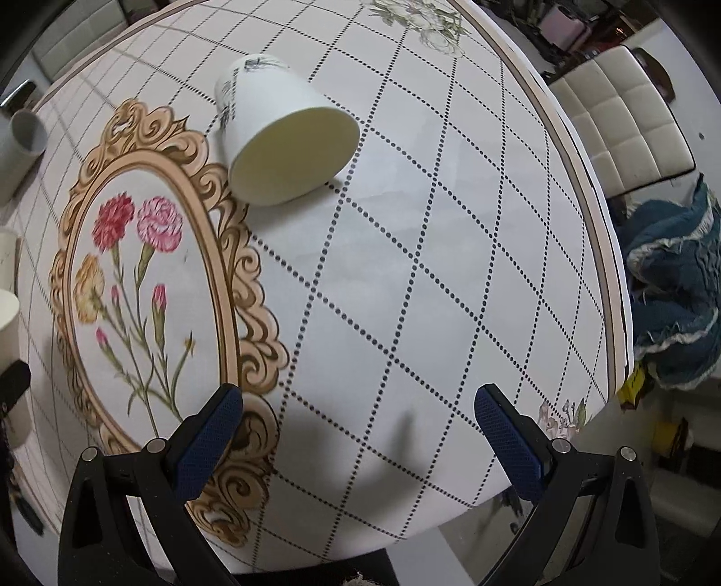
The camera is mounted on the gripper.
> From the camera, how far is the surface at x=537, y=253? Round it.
19 cm from the camera.
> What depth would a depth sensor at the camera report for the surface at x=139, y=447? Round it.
Depth: 14 cm.
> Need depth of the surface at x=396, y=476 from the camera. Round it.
The camera is 17 cm from the surface at x=396, y=476.
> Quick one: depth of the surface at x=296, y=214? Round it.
Looks like 16 cm.
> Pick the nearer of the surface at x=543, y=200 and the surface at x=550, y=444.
The nearer one is the surface at x=550, y=444.
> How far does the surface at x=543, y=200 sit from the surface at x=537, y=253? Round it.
Somewhere around 5 cm.
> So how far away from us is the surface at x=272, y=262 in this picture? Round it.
16 cm, roughly.
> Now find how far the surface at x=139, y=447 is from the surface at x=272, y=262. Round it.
The distance is about 18 cm.
